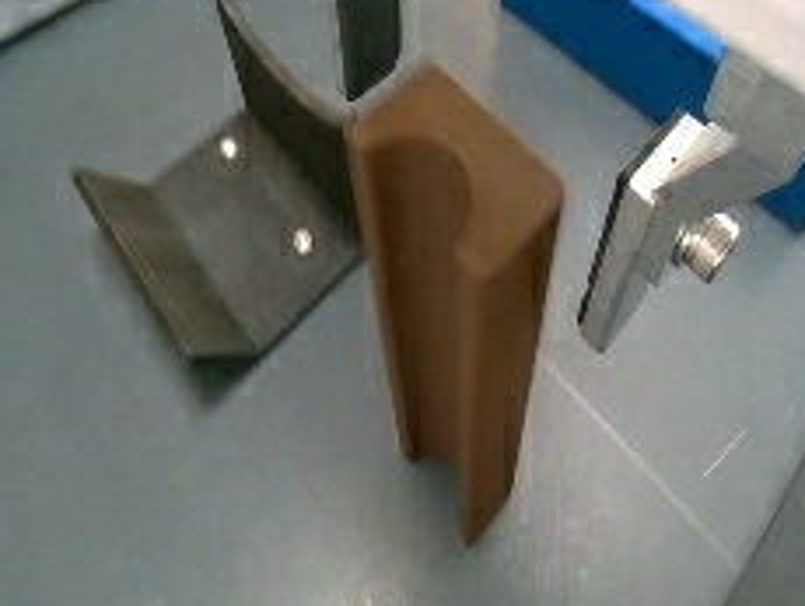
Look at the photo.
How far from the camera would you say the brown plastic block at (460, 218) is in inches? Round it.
Roughly 6 in.

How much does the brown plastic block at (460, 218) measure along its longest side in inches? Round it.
About 6 in, I think.

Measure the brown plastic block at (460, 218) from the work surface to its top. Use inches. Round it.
It's 6 in tall.

